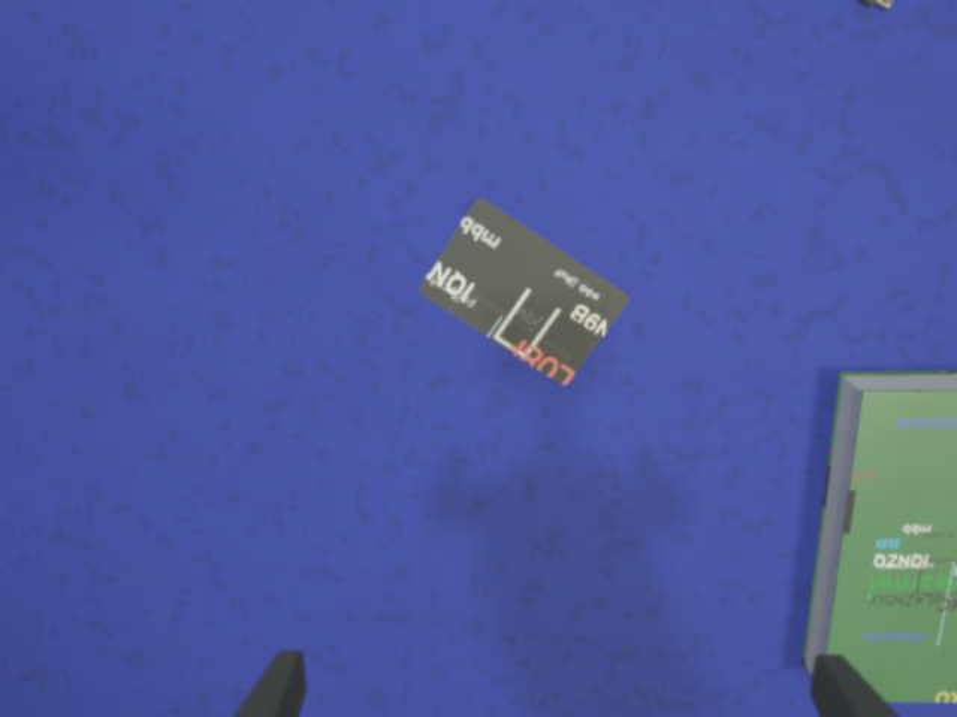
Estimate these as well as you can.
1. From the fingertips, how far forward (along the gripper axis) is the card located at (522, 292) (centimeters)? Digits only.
27.2
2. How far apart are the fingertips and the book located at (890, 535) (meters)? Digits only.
0.326
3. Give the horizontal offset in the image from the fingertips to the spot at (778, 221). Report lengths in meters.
right 0.120
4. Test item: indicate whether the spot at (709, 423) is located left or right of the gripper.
right
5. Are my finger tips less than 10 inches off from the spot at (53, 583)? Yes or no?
No.
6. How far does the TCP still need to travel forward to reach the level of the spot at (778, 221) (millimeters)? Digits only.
272
